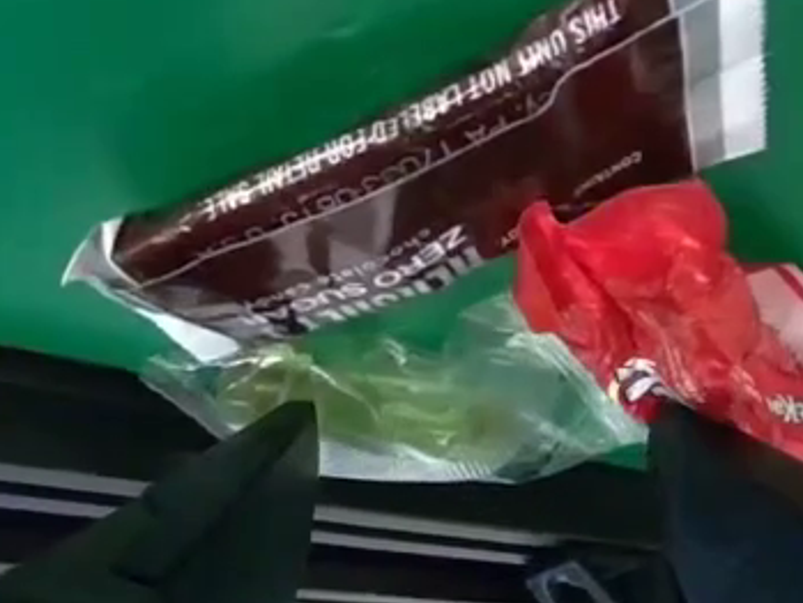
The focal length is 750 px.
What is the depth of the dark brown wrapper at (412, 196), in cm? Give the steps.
Real span ≈ 6.9 cm
Opposite edges: (176, 316), (765, 18)
Apparent span = √((765 − 176)² + (316 − 18)²) = 660 px
Depth = focal length × real span ÷ apparent span = 750 × 6.9 ÷ 660 = 7.8 cm
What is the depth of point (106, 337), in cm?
10.7
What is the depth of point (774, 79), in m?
0.076
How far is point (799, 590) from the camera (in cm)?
7.1
